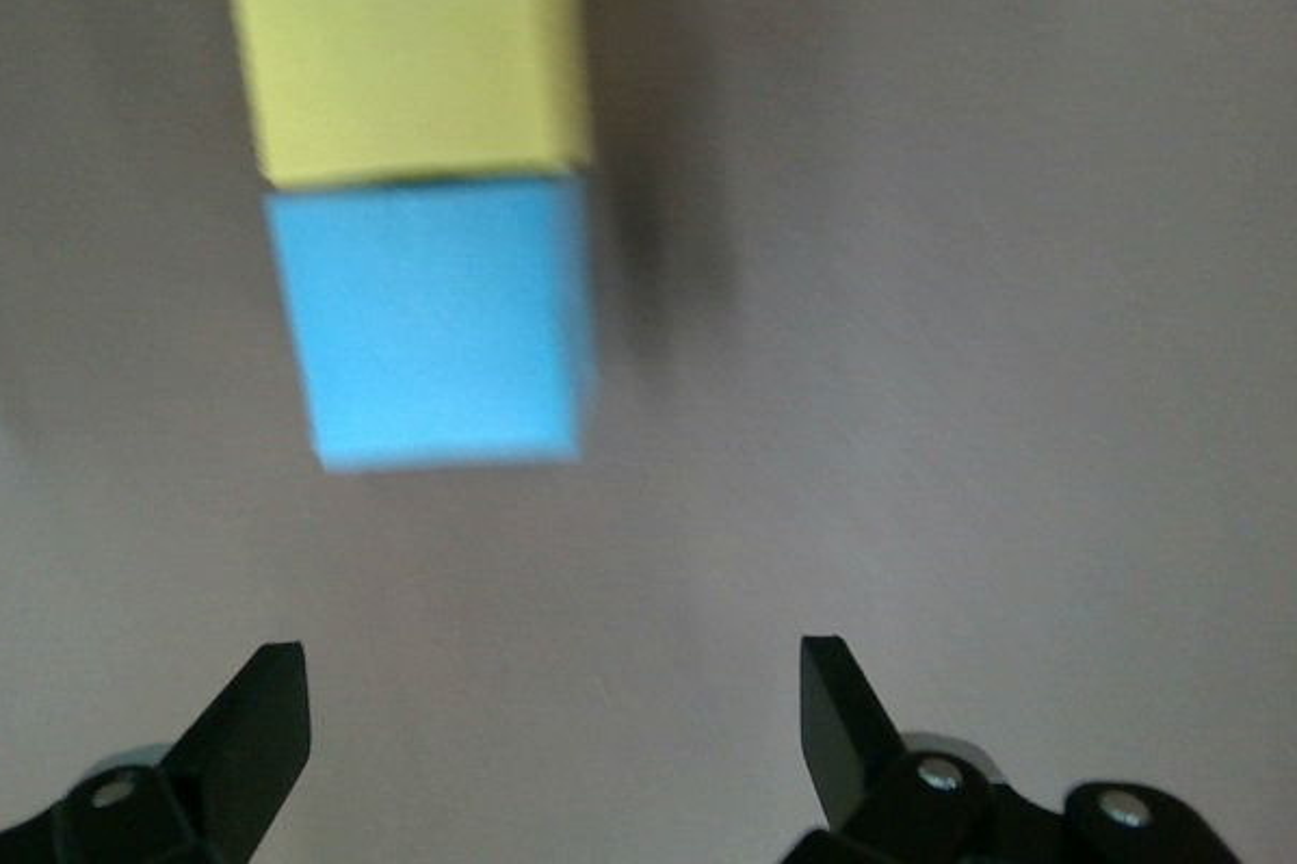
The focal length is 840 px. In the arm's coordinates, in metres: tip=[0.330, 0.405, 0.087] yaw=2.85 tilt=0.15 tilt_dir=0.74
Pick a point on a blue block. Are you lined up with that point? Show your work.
Blue block: pixel (442, 319)
Where the gripper would land: (592, 476)
Gap right in the picture ≈ -0.025 m
Gap up in the picture ≈ 0.060 m
Picture right, in the arm's axes = (cos(yaw), sin(yaw)) = (cos(2.85), sin(2.85)) = (-0.958, 0.287)
Picture up, in the arm's axes = (-sin(yaw), cos(yaw)) = (-0.287, -0.958)
Move = gap right · picture right + gap up · picture up = -0.025 · (-0.958, 0.287) + 0.060 · (-0.287, -0.958) = (0.007, -0.065) m
New position = tip + move = (0.330, 0.405) + (0.007, -0.065) = (0.337, 0.340) m
Length of the move = √(0.007² + (-0.065)²) = 0.065 m
Lined up (within 0.02 m)? 0.065 ≥ 0.02, so no
